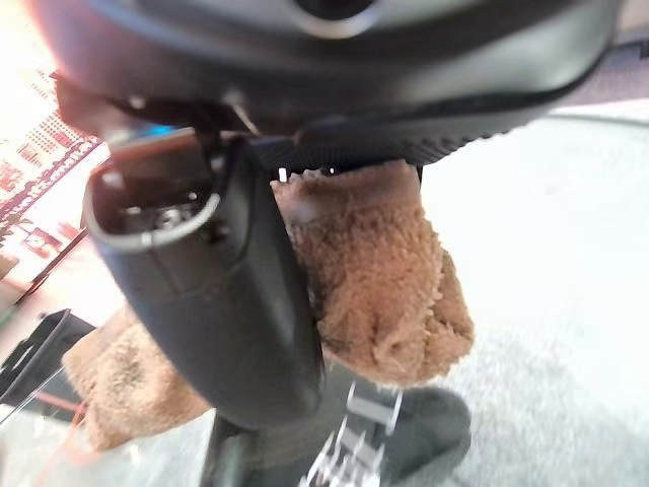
Which one is closer to the lens, the surface at column 150, row 392 or the surface at column 617, row 384, in this image?
=> surface at column 150, row 392
I want to know how far the surface at column 434, row 367 is from the surface at column 617, row 384. (Unit: cm)
=> 43.2
Please tell me the depth of the surface at column 144, row 320 as seen from the camera. (Unit: cm)
=> 6.5
